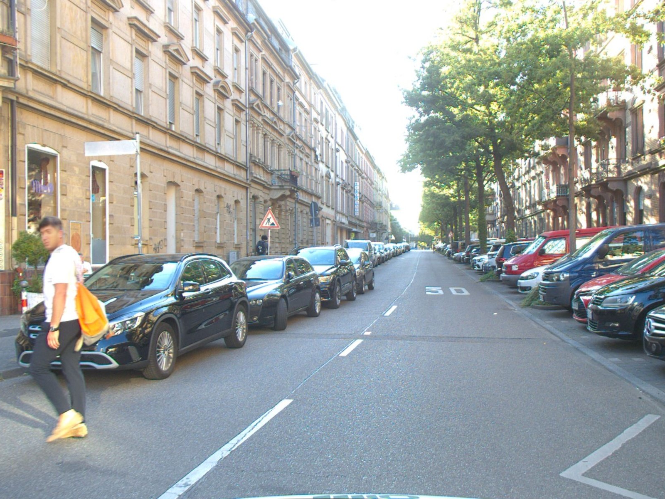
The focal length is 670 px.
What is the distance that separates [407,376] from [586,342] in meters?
4.42

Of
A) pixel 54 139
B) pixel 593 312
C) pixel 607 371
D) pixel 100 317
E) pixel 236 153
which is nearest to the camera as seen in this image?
pixel 100 317

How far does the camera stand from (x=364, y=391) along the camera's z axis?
7375mm

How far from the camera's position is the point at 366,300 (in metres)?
20.7

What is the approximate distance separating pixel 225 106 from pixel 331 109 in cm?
3629

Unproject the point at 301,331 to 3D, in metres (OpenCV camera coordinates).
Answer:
(-0.60, 1.52, 13.10)

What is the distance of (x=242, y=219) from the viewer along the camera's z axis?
3385 cm

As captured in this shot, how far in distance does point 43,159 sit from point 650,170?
26702 mm

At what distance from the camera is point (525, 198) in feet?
240

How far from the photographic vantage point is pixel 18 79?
15.2 metres

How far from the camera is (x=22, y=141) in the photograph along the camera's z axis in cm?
1536

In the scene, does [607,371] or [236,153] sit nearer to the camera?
[607,371]

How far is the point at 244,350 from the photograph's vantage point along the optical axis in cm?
1075

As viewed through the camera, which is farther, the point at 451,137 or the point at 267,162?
the point at 267,162

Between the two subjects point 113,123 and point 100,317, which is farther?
point 113,123

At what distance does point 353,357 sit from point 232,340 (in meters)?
2.17

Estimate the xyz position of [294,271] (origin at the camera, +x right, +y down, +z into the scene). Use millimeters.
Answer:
(-870, 472, 15096)

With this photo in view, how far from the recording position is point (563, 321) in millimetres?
14367

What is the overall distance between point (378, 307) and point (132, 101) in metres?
10.1

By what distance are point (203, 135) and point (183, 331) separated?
20.2 metres

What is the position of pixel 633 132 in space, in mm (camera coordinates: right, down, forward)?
(15596, -5763, 34819)

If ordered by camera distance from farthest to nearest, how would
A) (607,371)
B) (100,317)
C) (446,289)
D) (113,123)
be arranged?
(446,289), (113,123), (607,371), (100,317)

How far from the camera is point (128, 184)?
20.8 meters
